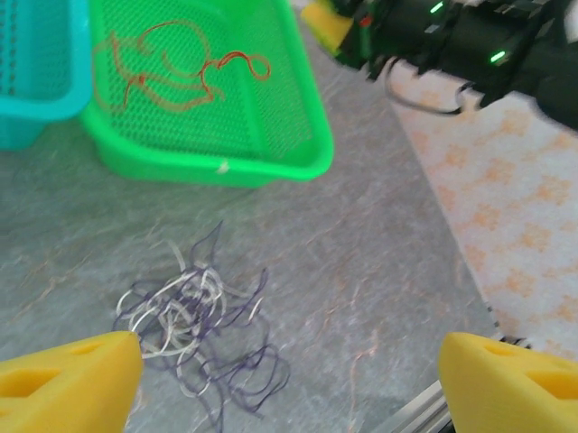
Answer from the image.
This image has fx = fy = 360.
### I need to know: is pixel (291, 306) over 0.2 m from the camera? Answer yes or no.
yes

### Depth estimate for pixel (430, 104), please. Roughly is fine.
It's roughly 0.79 m from the lens.

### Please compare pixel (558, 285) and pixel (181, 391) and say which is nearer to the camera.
Pixel (181, 391) is closer.

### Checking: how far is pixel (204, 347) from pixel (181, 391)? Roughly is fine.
The distance is about 0.04 m.

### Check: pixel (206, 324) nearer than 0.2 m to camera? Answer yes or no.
no

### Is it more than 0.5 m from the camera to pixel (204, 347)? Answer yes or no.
no

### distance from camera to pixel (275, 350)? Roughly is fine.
Depth: 0.37 m.

